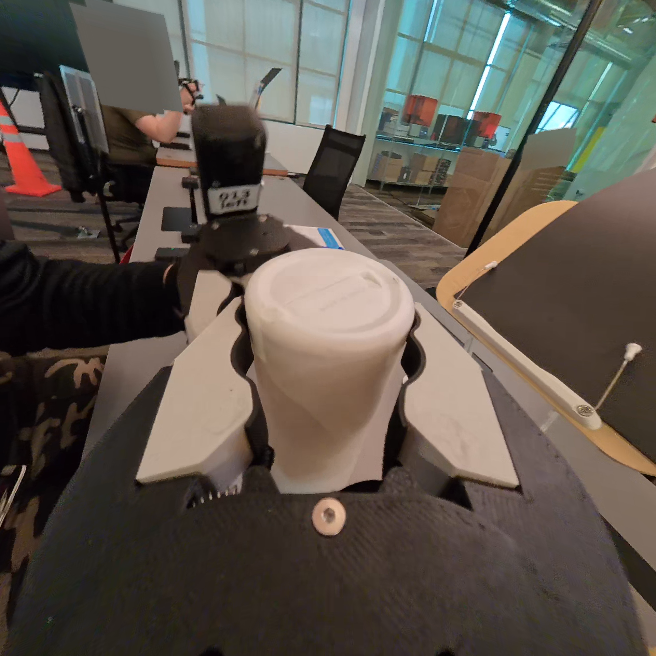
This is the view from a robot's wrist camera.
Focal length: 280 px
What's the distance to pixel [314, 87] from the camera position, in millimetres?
4398 millimetres

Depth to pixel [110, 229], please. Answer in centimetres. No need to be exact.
164 centimetres

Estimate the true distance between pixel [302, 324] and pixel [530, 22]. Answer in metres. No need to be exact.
7.07 metres

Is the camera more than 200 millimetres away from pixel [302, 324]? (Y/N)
N

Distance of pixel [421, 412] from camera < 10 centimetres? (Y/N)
Y

